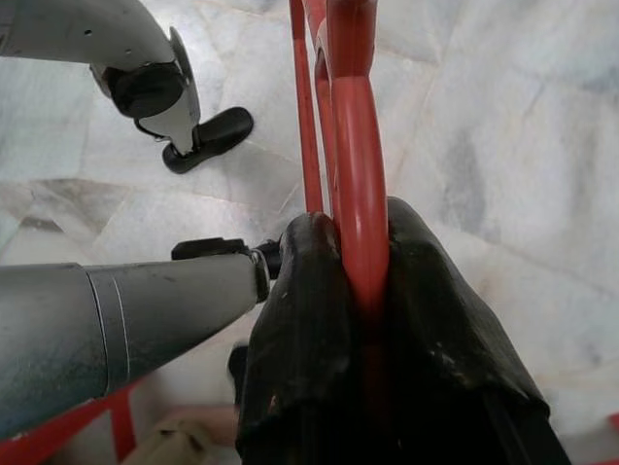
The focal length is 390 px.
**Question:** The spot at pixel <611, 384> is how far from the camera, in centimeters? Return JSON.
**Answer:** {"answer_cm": 68.6}

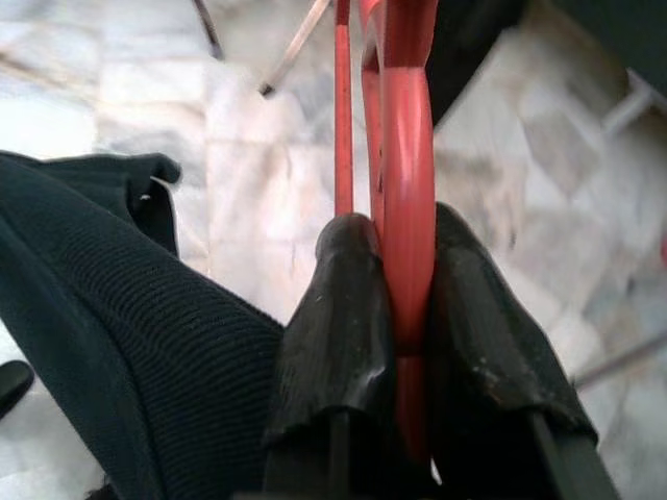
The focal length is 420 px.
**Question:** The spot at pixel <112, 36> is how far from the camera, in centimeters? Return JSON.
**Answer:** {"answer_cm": 106.7}

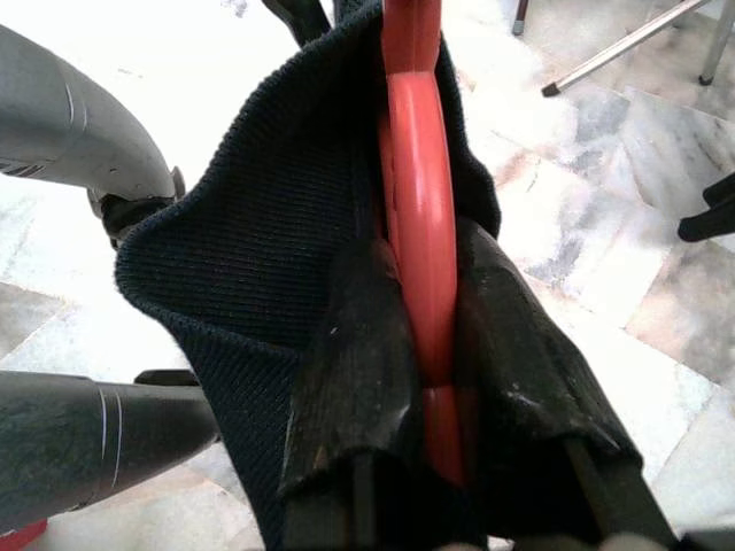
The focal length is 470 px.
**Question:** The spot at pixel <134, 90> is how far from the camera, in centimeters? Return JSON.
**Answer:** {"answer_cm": 92.3}

